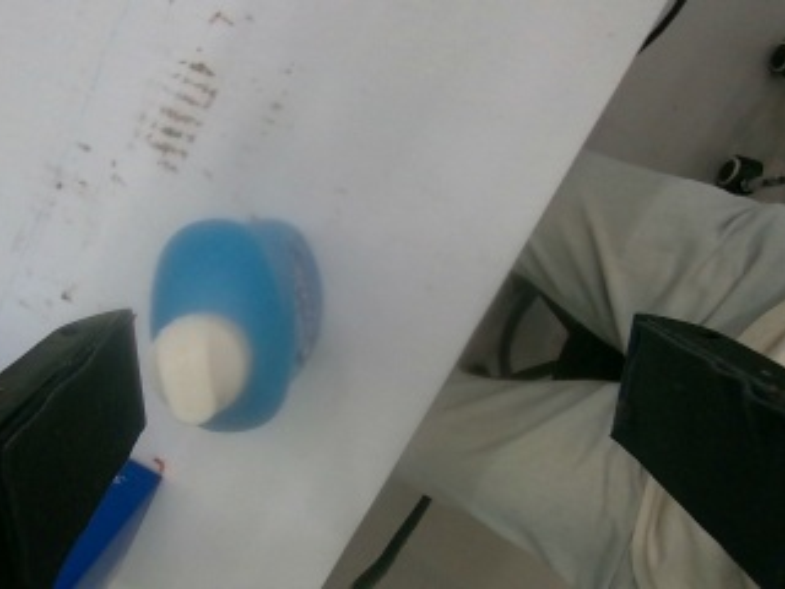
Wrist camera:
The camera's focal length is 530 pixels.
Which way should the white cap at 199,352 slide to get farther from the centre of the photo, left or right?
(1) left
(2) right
(1) left
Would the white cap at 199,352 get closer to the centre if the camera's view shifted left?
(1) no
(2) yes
(2) yes
